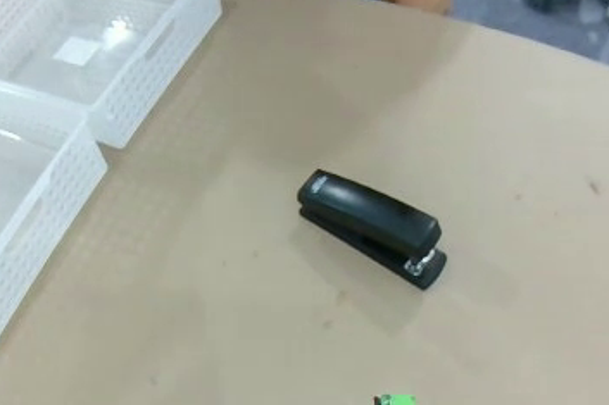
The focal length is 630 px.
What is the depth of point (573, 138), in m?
0.48
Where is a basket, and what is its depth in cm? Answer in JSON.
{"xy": [87, 23], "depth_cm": 65.6}
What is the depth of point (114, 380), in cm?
46.8
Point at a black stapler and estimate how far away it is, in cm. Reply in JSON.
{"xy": [382, 226], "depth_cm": 42.2}
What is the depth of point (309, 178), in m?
0.47
